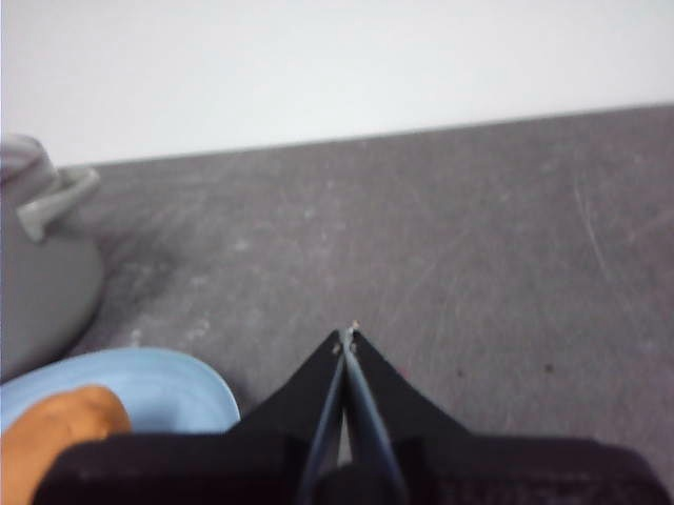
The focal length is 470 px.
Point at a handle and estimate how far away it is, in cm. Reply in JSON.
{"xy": [80, 181], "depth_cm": 33.6}
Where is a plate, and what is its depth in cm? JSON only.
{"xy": [170, 391], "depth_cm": 30.3}
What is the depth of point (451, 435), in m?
0.079
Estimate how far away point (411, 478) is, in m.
0.065
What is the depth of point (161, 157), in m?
0.787
